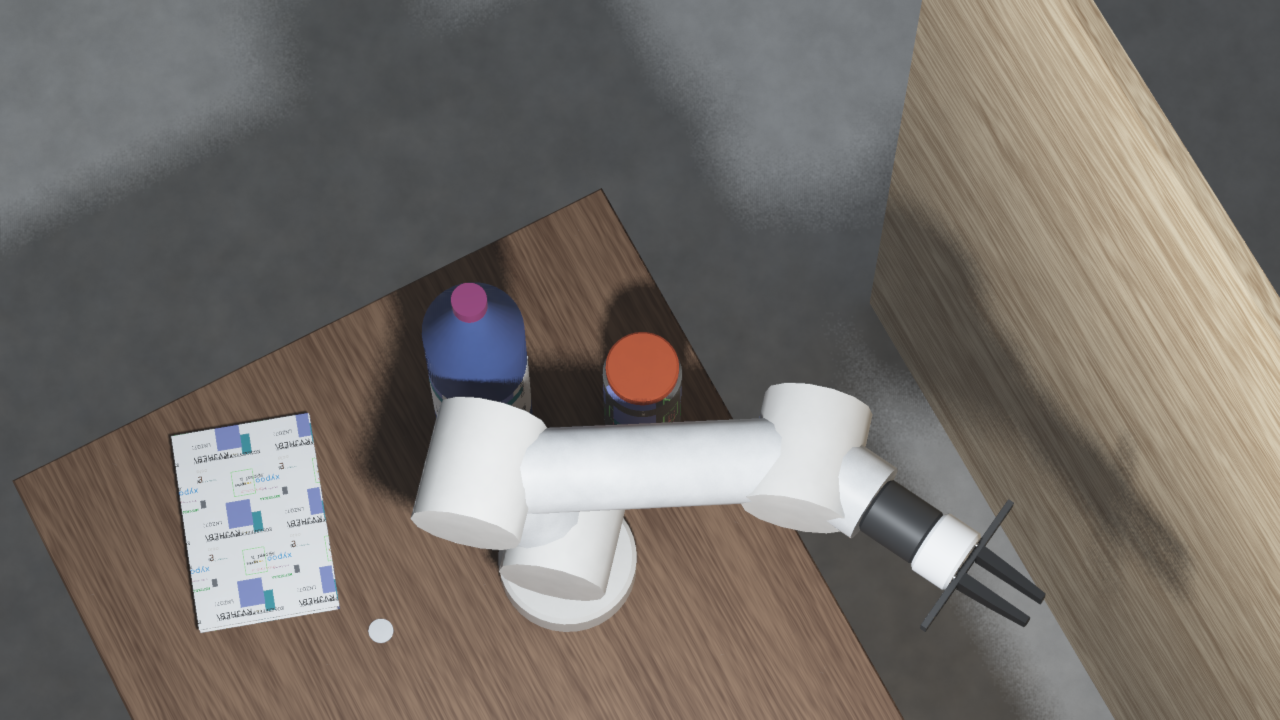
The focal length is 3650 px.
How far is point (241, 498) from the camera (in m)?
3.308
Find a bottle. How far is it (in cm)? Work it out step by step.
Location: (476, 346)
Edge pixels: (425, 355), (525, 346)
Size in pixels = √((525 - 425)² + (355 - 346)²) = 100 px
True size ≈ 8.6 cm
Depth = focal length · true size / size in pixels = 3650 · 8.6 / 100 = 313.9 cm
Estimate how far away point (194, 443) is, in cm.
332.4
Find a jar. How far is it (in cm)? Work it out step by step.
Location: (642, 381)
Edge pixels: (642, 332), (642, 423)
Size in pixels = 423 - 332 = 91 px
True size ≈ 8.1 cm
Depth = focal length · true size / size in pixels = 3650 · 8.1 / 91 = 324.9 cm
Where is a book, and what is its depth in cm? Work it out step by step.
Location: (255, 523)
Edge pixels: (239, 425), (269, 620)
Size in pixels = √((269 - 239)² + (620 - 425)²) = 197 px
True size ≈ 18.6 cm
Depth = focal length · true size / size in pixels = 3650 · 18.6 / 197 = 344.6 cm
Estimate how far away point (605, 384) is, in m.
3.213
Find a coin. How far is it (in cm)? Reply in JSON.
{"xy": [380, 630], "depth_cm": 327.7}
